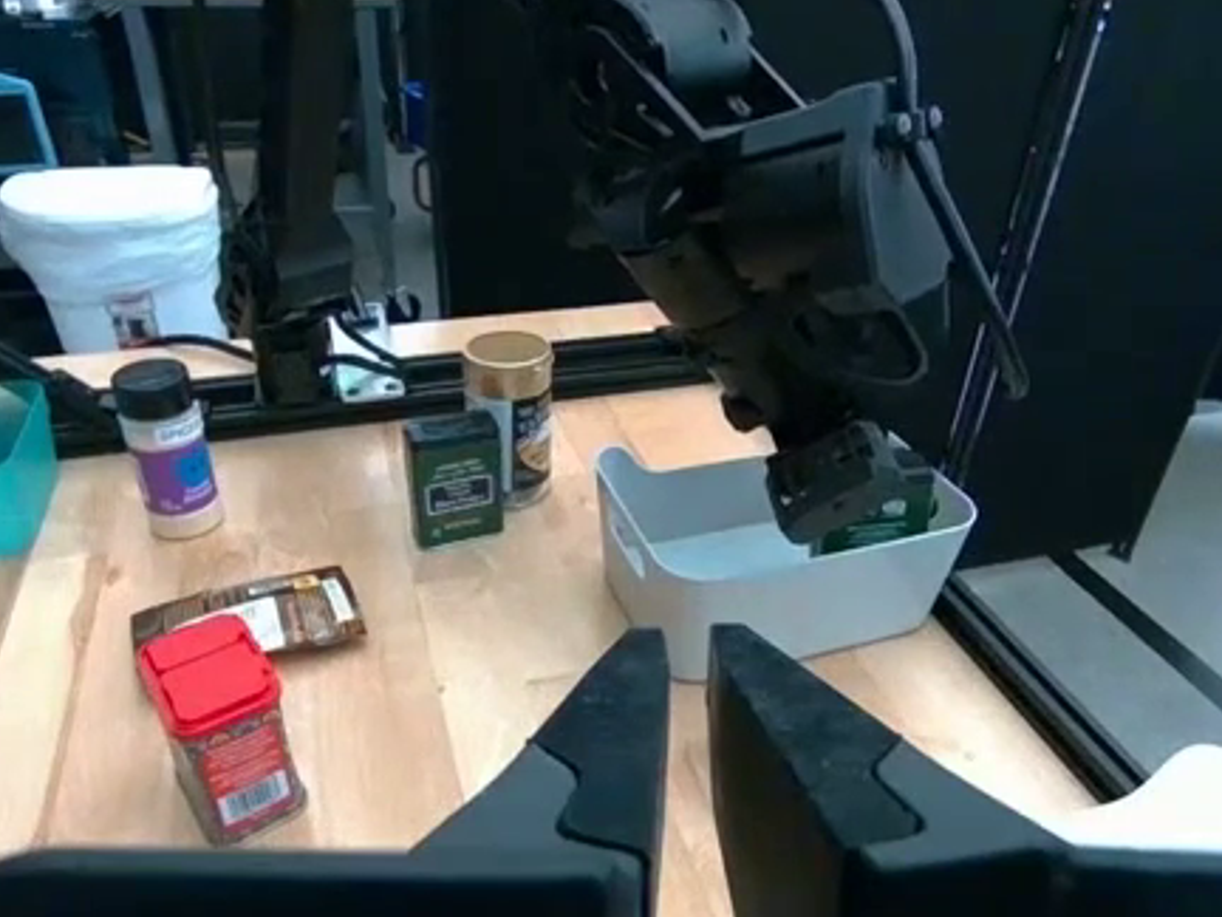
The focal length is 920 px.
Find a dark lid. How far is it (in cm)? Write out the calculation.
Pixel: (151, 383)
Edges: (113, 394), (188, 384)
Size in the image = sqrt((188 - 113)^2 + (394 - 384)^2) = 76 px
Physical size: about 4.3 cm
Depth = focal length * physical size / size in the image = 920 * 4.3 / 76 = 52.1 cm
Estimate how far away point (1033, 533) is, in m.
1.922
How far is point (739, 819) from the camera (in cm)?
8.6
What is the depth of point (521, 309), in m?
1.590
